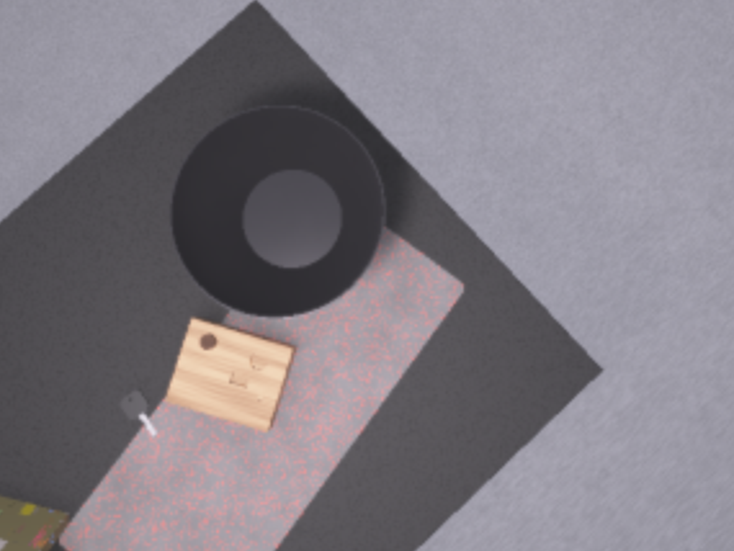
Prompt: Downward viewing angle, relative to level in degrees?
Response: Approx. 85°

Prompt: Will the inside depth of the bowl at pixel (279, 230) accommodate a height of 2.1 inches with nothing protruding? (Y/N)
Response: Y

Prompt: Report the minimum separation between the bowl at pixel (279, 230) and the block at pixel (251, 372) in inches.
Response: Approx. 2.0 inches

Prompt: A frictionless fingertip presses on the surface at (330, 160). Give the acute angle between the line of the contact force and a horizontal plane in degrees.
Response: Approx. 39°

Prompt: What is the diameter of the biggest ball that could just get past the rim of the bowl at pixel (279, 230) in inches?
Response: Approx. 8.7 inches

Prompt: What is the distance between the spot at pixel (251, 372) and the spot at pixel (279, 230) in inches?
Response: Approx. 6.3 inches

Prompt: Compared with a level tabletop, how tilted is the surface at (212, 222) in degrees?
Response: Approx. 52°

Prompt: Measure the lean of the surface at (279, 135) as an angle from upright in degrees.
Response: Approx. 35°

